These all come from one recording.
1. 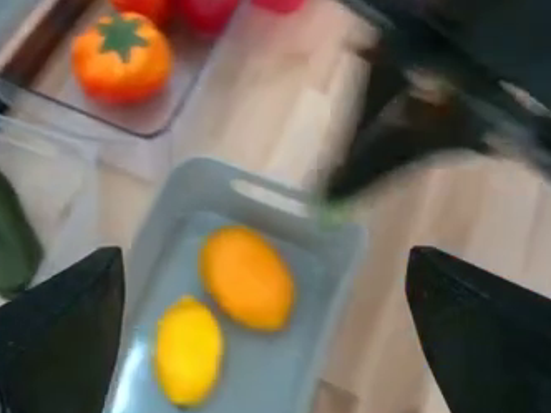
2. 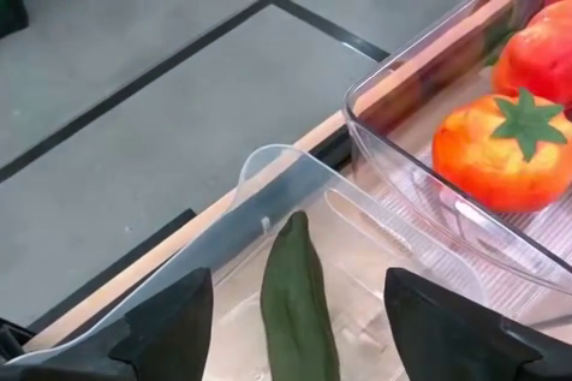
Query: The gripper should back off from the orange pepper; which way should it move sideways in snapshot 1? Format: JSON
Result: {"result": "right"}
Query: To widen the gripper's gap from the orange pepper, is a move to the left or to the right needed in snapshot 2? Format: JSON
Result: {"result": "left"}
